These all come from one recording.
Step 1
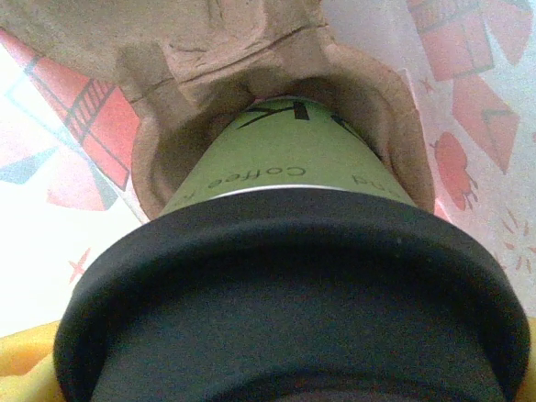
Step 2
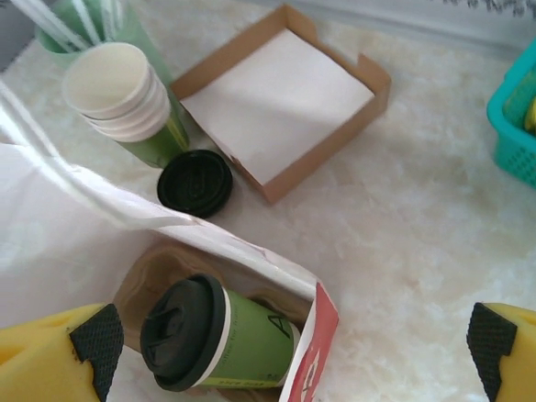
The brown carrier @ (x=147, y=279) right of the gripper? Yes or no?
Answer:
no
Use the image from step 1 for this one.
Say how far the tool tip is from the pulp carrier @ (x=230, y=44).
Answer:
8.5 centimeters
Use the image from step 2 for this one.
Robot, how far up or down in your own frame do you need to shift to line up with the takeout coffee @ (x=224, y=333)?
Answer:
13.8 centimeters down
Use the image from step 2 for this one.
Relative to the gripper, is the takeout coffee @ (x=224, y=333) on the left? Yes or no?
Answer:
yes
